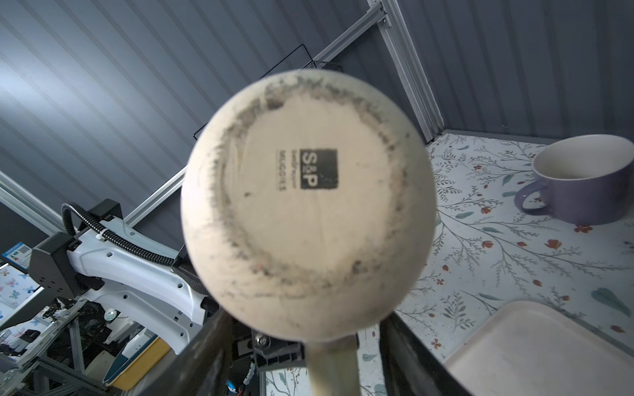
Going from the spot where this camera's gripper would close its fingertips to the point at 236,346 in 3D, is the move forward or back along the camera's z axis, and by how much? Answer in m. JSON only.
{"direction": "forward", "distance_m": 0.068}

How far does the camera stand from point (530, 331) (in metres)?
0.26

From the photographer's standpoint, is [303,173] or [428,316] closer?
[303,173]

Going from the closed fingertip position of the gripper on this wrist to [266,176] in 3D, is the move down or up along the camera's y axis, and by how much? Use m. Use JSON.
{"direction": "up", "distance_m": 0.055}

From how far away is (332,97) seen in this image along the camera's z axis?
0.220ft

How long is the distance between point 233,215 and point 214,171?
0.01 meters

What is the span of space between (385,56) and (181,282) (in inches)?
27.93

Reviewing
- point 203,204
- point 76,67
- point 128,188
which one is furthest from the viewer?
point 128,188

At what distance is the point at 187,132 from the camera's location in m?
0.59

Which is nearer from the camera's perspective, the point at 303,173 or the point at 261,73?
the point at 303,173

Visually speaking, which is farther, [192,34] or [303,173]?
[192,34]

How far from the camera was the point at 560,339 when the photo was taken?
0.24 m

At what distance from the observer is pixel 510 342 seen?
0.27 meters

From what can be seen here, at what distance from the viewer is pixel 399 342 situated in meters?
0.08

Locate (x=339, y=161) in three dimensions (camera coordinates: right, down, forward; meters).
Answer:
(0.009, -0.009, 0.063)

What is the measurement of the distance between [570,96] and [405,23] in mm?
387

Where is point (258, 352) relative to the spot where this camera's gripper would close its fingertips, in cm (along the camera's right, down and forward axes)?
(-3.1, 4.2, 4.4)

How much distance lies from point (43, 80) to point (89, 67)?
94 mm

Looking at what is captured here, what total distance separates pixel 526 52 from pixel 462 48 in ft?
0.41

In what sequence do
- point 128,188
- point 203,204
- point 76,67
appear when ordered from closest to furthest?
point 203,204
point 76,67
point 128,188

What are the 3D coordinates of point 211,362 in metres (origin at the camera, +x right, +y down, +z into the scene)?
(-0.033, 0.054, 0.076)

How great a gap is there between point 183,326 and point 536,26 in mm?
744

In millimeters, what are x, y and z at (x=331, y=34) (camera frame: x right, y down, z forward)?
(65, -397, 592)

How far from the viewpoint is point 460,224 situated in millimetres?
423

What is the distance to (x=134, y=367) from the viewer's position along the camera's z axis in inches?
27.90

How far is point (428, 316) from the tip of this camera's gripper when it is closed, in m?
0.34

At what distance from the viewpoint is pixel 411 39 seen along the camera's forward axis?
60.4cm
